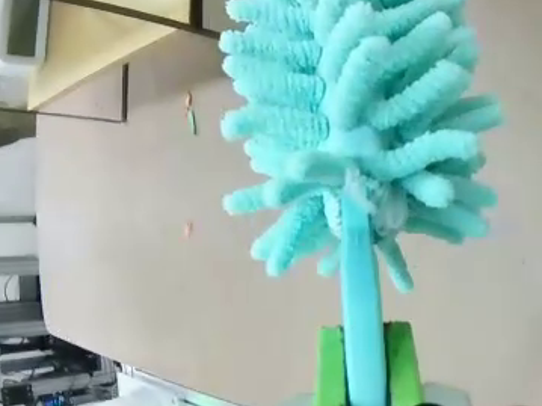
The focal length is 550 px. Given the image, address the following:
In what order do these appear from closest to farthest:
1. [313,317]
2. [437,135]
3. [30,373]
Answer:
1. [437,135]
2. [313,317]
3. [30,373]

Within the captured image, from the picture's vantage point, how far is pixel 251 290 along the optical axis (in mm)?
746

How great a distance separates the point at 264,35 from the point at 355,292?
0.076 metres

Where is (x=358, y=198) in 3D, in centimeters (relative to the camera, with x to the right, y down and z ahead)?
(2.2, -0.1, 13.6)

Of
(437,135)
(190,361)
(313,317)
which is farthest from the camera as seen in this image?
(190,361)

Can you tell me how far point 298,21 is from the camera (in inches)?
5.86

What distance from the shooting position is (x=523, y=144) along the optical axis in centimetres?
43.2

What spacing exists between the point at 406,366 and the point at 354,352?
1.3 centimetres

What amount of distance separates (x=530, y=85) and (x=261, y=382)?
0.517 metres

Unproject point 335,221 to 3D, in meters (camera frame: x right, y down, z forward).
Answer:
(0.017, 0.005, 0.142)

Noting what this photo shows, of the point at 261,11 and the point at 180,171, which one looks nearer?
the point at 261,11

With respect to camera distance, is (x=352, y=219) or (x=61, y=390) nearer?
(x=352, y=219)

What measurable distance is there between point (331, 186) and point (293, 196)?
0.038 feet

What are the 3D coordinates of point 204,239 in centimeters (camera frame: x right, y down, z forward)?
(-10.3, 5.5, 83.9)

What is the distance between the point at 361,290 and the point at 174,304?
2.722ft

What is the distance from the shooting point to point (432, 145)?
0.420 feet

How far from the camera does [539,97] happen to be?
1.368 ft

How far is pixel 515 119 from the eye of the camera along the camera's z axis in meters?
0.437

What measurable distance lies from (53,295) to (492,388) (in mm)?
1256

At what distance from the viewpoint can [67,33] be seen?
746mm

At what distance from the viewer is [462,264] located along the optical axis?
484 millimetres

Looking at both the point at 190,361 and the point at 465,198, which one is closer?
the point at 465,198

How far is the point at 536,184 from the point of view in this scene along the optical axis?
0.423 m
